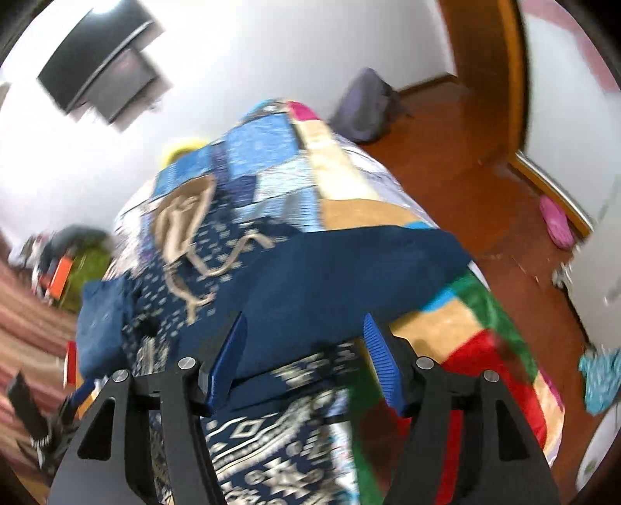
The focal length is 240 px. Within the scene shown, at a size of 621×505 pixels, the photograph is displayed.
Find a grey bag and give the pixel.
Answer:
[365, 105]

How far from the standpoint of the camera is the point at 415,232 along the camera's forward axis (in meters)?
0.242

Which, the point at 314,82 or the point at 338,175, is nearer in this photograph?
the point at 338,175

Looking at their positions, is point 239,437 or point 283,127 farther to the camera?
point 283,127

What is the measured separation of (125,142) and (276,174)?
1248mm

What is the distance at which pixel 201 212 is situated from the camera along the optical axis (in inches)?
16.87

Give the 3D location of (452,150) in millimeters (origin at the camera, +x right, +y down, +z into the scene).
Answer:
(775, -551, 974)

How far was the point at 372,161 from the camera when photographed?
607 millimetres

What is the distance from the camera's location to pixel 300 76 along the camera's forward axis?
114.2 centimetres

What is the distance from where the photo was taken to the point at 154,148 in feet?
3.797

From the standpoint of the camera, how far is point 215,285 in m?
0.300

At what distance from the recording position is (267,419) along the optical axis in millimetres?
160

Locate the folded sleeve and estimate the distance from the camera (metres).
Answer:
(349, 272), 0.217 metres

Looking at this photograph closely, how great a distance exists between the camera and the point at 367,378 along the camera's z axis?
0.576ft

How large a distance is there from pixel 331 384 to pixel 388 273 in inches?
4.28

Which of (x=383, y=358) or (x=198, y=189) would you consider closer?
(x=383, y=358)

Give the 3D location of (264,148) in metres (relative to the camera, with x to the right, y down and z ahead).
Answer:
(-0.106, -0.295, 0.601)

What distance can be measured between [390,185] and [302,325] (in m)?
0.468

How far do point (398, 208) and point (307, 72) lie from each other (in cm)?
134.3
